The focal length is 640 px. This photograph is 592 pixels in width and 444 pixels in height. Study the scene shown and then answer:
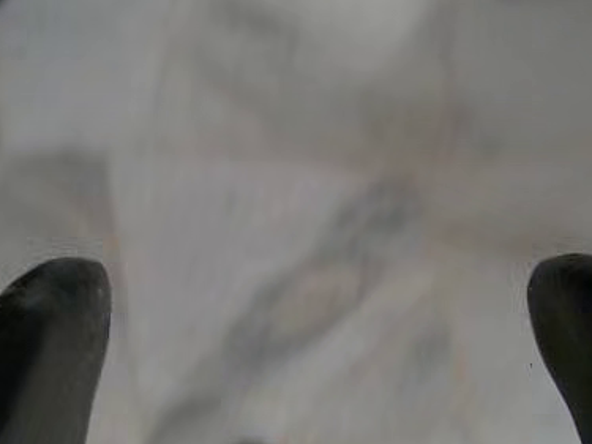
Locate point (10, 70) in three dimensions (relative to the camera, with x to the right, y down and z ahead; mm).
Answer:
(-356, -189, 761)

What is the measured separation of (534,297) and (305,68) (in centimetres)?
62.7

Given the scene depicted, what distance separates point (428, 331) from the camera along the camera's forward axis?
2.095 ft

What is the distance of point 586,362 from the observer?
0.09 metres

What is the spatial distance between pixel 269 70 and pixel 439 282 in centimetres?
29.0

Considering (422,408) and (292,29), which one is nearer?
(422,408)

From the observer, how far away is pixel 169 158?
0.69m

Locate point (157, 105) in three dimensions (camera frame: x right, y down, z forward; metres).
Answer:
(-0.157, -0.131, 0.705)

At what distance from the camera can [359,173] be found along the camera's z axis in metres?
0.68

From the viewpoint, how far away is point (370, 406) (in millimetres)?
624

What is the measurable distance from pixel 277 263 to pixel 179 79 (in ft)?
0.78

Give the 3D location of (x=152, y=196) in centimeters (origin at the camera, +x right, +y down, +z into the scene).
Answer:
(-15.6, -2.7, 67.7)

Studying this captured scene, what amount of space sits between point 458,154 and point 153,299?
0.35 meters

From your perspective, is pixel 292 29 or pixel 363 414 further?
pixel 292 29

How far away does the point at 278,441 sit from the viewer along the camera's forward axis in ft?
2.03

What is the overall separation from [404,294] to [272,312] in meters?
0.13

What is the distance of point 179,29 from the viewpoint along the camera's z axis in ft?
2.40

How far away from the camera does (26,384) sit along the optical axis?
6.0cm

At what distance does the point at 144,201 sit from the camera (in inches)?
26.63

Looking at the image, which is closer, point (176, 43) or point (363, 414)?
point (363, 414)

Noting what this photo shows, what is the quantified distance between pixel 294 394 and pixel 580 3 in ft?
1.96
